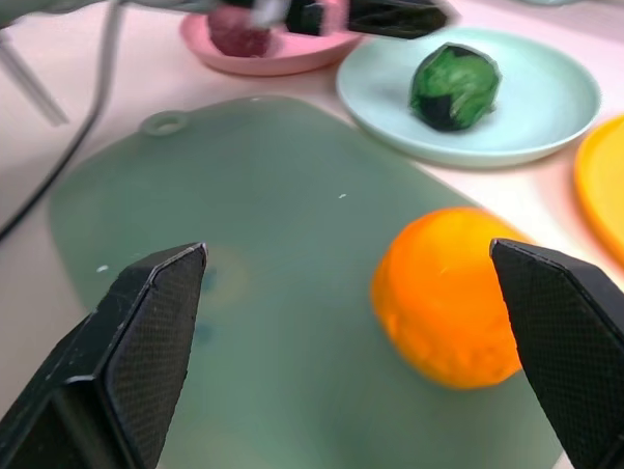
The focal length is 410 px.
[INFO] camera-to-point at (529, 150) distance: 25.7 centimetres
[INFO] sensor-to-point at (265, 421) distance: 16.8 centimetres
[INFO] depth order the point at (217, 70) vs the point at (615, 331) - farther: The point at (217, 70)
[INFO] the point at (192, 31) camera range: 42.4 centimetres
